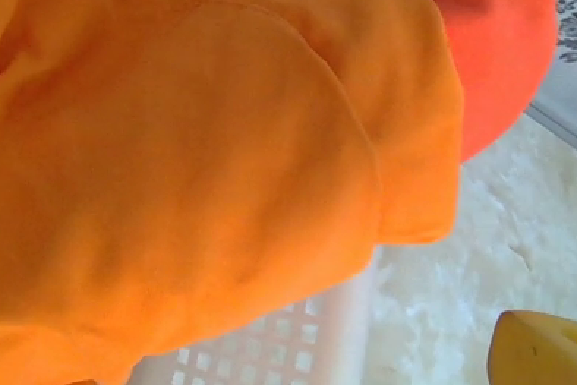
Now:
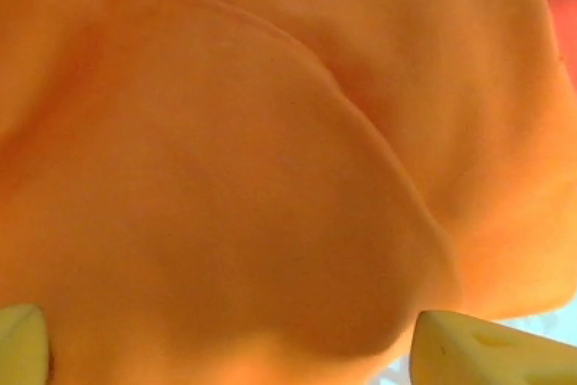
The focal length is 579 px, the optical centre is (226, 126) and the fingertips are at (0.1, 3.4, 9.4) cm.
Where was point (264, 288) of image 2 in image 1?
[248, 176]
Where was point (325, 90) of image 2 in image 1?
[301, 46]
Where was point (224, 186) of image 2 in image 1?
[222, 109]
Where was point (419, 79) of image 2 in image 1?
[362, 48]
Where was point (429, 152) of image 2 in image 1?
[366, 95]
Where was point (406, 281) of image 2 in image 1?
[347, 177]
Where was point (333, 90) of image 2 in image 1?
[306, 47]
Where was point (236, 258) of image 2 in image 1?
[229, 155]
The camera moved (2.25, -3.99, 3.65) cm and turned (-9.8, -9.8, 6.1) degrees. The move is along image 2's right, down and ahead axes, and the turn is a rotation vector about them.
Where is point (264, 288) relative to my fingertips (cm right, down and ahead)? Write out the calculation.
In image 1: (248, 176)
Lens distortion: small
Corrected for the turn = (248, 176) rotated by (9.8, 9.8, -6.1) degrees = (349, 69)
Shift in y = 69 - 288 = -219 px
Pixels from centre = 69 - 126 = -57 px
Depth = (focal length × move down - pixels from centre × move ahead) / shift = (579 × (-3.99) - (-57) × 3.65) / (-219) = (-2310.21 - (-208.05)) / (-219) = -2102.16 / (-219) = 9.6 cm
Right of the camera = (x - centre x) × depth / focal length = (264 - 226) × 9.6 / 579 = 0.6 cm
Down from the camera = (y - centre y) × depth / focal length = (288 - 126) × 9.6 / 579 = 2.7 cm
From the fingertips = (right, down, depth) - fingertips = (0.6, 2.7, 9.6) - (0.1, 3.4, 9.4) = (0.5, -0.7, 0.2) cm
Between the fingers? maybe
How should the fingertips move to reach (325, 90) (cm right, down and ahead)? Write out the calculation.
In image 1: (301, 46)
Lens distortion: small
Corrected for the turn = (301, 46) rotated by (9.8, 9.8, -6.1) degrees = (395, -77)
Shift in y = -77 - 90 = -167 px
Pixels from centre = -77 - 126 = -203 px
Depth = (focal length × move down - pixels from centre × move ahead) / shift = (579 × (-3.99) - (-203) × 3.65) / (-167) = (-2310.21 - (-740.95)) / (-167) = -1569.26 / (-167) = 9.4 cm
Right of the camera = (x - centre x) × depth / focal length = (325 - 226) × 9.4 / 579 = 1.6 cm
Down from the camera = (y - centre y) × depth / focal length = (90 - 126) × 9.4 / 579 = -0.6 cm
From the fingertips = (right, down, depth) - fingertips = (1.6, -0.6, 9.4) - (0.1, 3.4, 9.4) = (1.5, -4.0, 0.0) cm
Between the fingers? no
